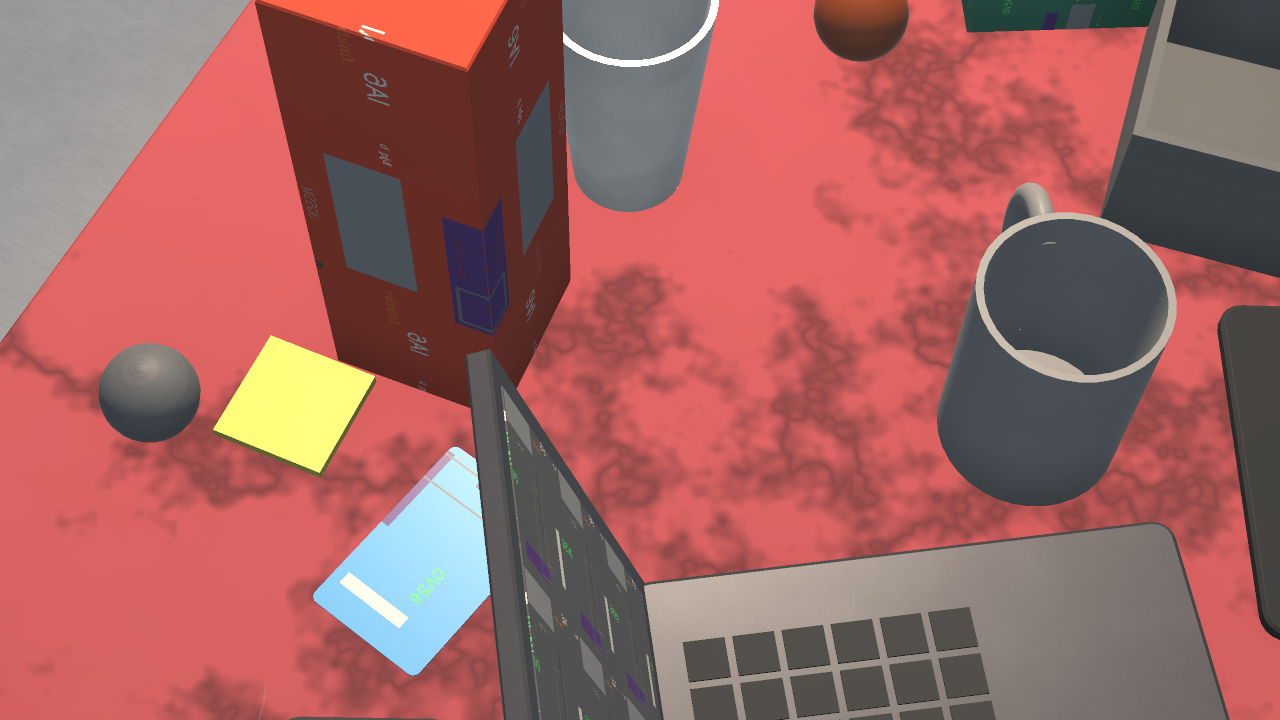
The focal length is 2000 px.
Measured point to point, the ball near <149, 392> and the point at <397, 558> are 11.6cm apart.
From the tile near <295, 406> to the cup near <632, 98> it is 18.6cm.
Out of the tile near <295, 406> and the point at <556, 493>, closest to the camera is the point at <556, 493>.
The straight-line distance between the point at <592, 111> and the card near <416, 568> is 19.5cm.
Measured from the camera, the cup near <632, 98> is 79.0cm away.
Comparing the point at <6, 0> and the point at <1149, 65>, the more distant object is the point at <6, 0>.
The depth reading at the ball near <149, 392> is 78.2cm.
